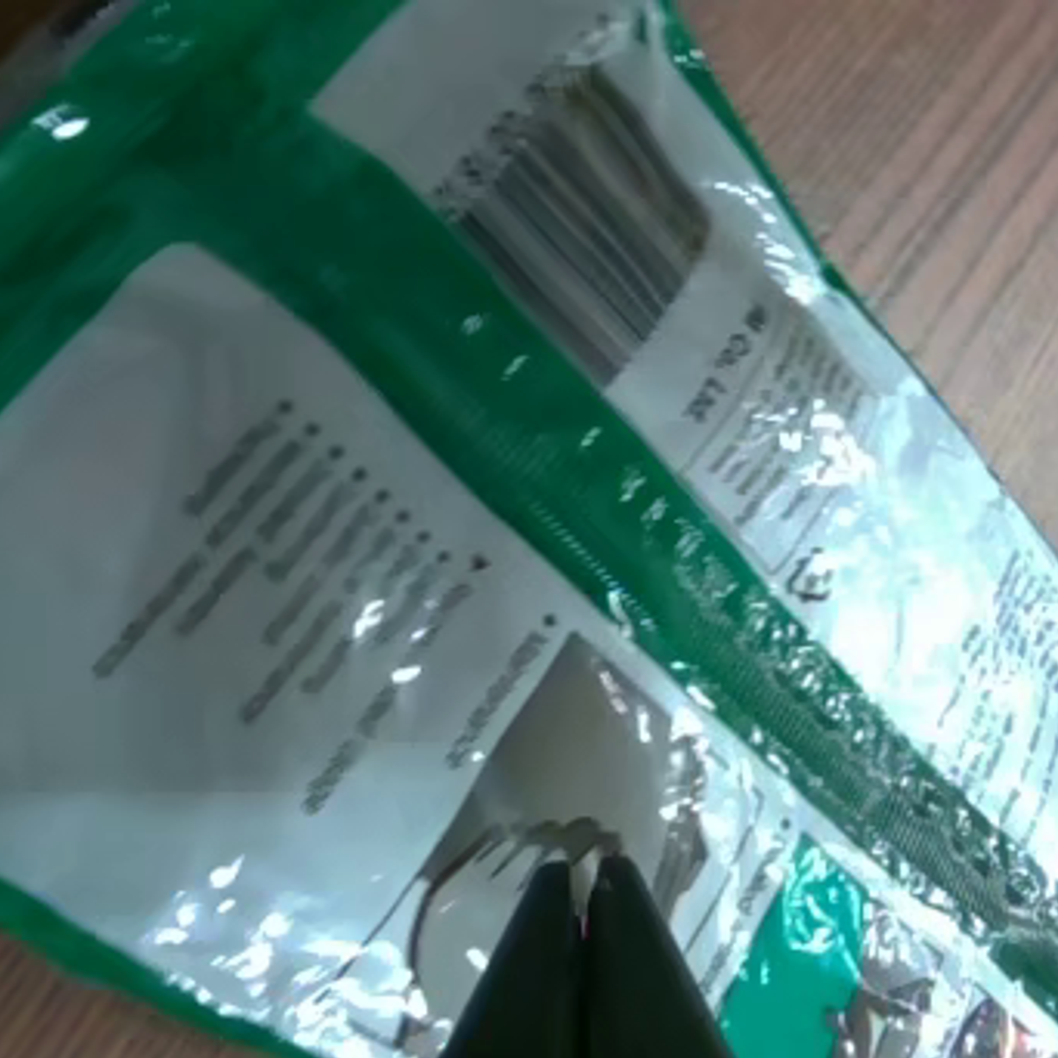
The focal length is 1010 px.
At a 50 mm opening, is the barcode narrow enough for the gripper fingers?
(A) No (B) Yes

B

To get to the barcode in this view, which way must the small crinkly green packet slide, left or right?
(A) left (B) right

B

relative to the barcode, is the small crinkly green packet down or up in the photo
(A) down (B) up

A

